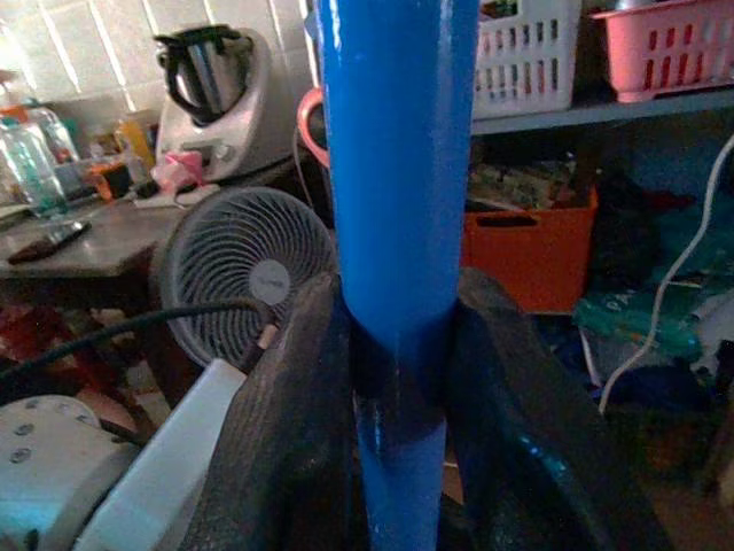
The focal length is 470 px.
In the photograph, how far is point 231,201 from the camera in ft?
2.051

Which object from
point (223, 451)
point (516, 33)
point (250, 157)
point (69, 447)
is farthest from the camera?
point (250, 157)

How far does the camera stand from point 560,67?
704 mm

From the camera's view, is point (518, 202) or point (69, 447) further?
point (518, 202)

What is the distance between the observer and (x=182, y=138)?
3.665 ft

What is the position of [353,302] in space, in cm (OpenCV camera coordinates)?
(-0.3, 0.5, 7.7)

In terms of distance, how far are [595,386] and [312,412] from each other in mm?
966

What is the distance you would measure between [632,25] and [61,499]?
782mm

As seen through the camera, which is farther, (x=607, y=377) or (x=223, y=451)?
(x=607, y=377)

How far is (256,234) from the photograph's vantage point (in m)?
0.658

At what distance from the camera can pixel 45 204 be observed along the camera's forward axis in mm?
1157

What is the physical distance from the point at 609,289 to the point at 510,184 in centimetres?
26.8

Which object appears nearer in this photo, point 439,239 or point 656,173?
point 439,239

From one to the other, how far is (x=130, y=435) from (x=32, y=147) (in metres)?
1.253

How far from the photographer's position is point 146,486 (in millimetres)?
123

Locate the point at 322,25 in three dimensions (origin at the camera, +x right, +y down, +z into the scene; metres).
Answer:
(-0.006, -0.033, 0.062)

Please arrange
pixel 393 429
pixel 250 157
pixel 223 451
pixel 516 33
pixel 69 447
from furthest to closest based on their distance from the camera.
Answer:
pixel 250 157
pixel 516 33
pixel 69 447
pixel 393 429
pixel 223 451

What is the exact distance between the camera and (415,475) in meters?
0.099

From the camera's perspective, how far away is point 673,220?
34.80 inches

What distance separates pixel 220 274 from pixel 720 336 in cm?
77.1

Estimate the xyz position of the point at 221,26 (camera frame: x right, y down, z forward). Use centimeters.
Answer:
(-33.8, -55.6, 104.9)

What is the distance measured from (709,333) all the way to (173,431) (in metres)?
0.846

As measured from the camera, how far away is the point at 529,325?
73 mm
